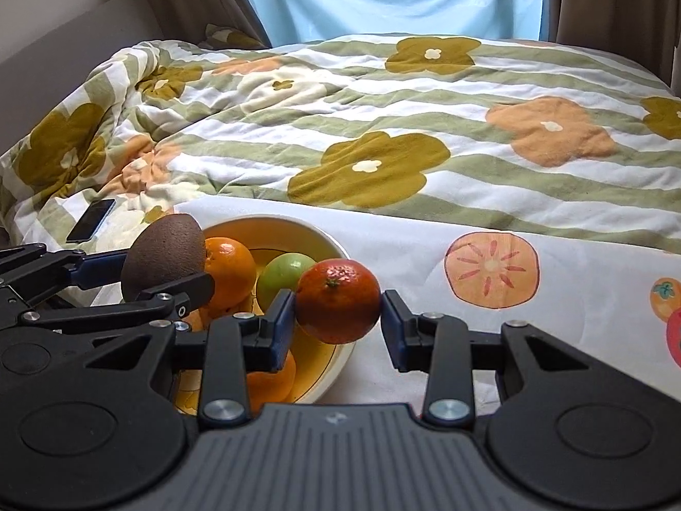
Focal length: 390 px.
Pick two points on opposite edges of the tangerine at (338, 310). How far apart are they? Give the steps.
Actual size ~ 3.2 cm
Edges: (338, 258), (338, 344)
Size in the image = 344 - 258 = 86 px
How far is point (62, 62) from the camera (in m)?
1.018
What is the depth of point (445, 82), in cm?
91.9
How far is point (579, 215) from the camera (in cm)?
53.8
